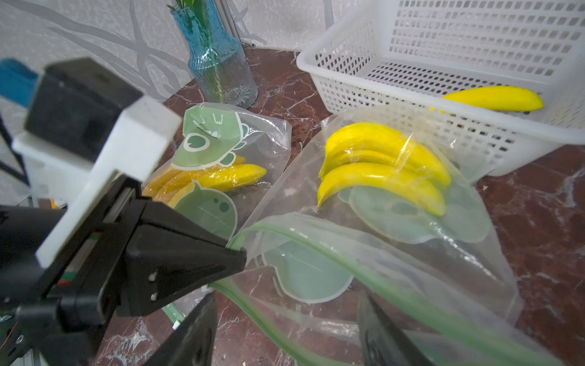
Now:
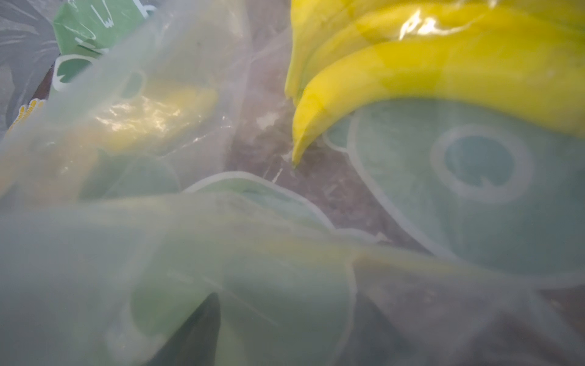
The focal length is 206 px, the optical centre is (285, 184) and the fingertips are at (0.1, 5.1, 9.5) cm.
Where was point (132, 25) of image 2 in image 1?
[231, 127]
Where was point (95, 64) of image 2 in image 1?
[207, 140]
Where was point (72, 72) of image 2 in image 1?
[195, 142]
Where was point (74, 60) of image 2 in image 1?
[196, 136]
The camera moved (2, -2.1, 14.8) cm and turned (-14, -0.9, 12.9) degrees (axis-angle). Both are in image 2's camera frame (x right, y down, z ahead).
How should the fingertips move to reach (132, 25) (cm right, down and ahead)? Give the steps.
Match in image 1: (231, 127)
Lens distortion: small
With the camera's turn undone = (231, 127) rotated by (14, 0.9, -12.9) degrees = (211, 84)
Parallax in x = 211 - 132 = 79 px
Pixels from centre = 211 - 285 = -74 px
Depth = (focal length × move right - pixels from centre × move ahead) / parallax = (206 × 2 - (-74) × 14.8) / 79 = (412 - (-1095.2)) / 79 = 1507.2 / 79 = 19.1 cm
Right of the camera ≈ -14.2 cm
Down from the camera ≈ -13.8 cm
From the fingertips = (right, down, depth) - fingertips = (-14.2, -13.8, 19.1) - (0.1, 5.1, 9.5) = (-14.3, -18.9, 9.6) cm
Between the fingers? no
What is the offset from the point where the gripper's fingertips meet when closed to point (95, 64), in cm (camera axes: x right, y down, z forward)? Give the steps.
Match in image 1: (207, 140)
Lens distortion: small
With the camera's turn undone = (207, 140) rotated by (14, 0.9, -12.9) degrees = (191, 105)
Parallax in x = 191 - 95 = 96 px
Pixels from centre = 191 - 285 = -94 px
Depth = (focal length × move right - pixels from centre × move ahead) / parallax = (206 × 2 - (-94) × 14.8) / 96 = (412 - (-1391.2)) / 96 = 1803.2 / 96 = 18.8 cm
Right of the camera ≈ -17.4 cm
Down from the camera ≈ -10.3 cm
From the fingertips = (right, down, depth) - fingertips = (-17.4, -10.3, 18.8) - (0.1, 5.1, 9.5) = (-17.5, -15.4, 9.3) cm
Between the fingers? no
